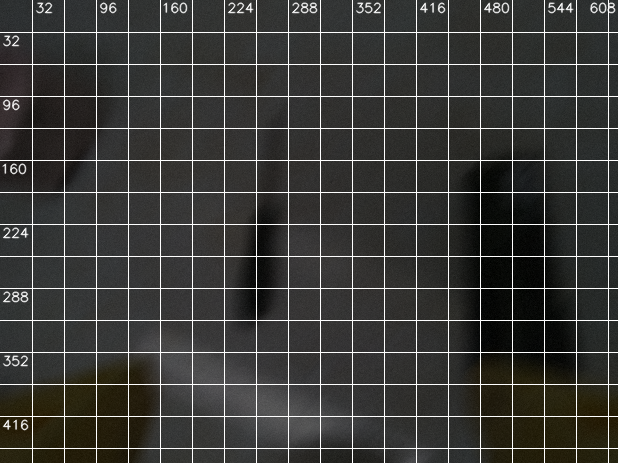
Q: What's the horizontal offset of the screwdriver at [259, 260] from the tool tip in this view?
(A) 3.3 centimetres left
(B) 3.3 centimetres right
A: A
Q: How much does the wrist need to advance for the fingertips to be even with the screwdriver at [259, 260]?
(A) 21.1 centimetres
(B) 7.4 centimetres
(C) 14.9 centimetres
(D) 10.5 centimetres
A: C
